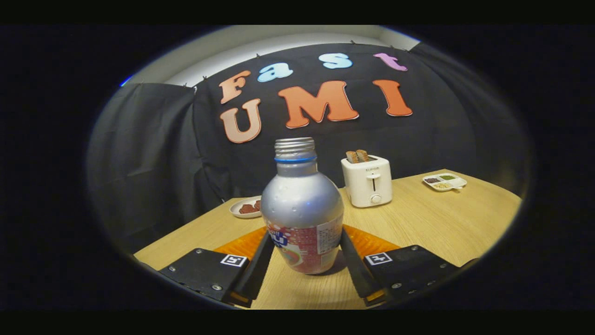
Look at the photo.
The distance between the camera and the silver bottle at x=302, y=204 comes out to 10 cm.
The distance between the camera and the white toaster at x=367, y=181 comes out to 43 cm.
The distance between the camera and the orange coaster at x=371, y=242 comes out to 10 cm.
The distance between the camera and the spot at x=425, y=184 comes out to 46 cm.
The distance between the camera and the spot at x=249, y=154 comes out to 99 cm.
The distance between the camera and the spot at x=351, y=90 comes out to 69 cm.
